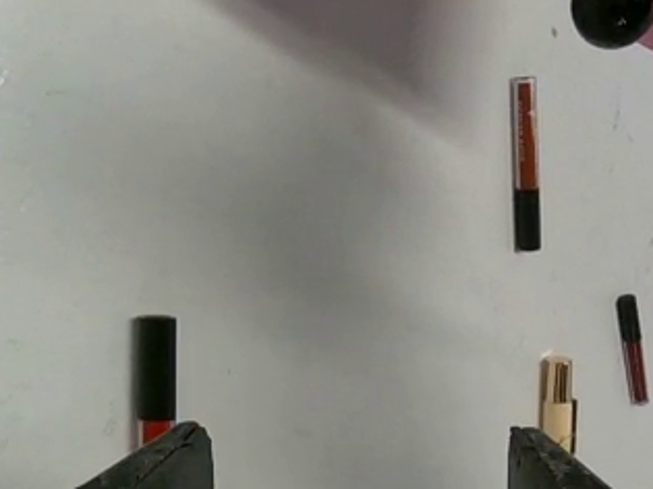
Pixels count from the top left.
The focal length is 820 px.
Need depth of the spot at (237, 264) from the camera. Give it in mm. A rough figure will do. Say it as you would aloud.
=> Three hundred thirty-eight millimetres.
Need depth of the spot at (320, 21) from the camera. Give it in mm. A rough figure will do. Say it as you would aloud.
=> Three hundred sixty-eight millimetres.
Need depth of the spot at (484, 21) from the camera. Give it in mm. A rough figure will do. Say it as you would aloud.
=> Four hundred sixty-three millimetres.
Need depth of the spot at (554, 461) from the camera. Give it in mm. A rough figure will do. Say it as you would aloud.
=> One hundred sixteen millimetres.
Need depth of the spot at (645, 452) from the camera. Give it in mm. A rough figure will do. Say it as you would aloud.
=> Six hundred ninety millimetres.
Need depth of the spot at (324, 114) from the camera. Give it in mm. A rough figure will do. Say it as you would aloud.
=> Three hundred seventy-two millimetres.
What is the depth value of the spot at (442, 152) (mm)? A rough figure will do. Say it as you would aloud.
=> Four hundred forty millimetres.
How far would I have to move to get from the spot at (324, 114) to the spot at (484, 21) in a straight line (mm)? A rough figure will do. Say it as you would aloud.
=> One hundred forty-two millimetres.
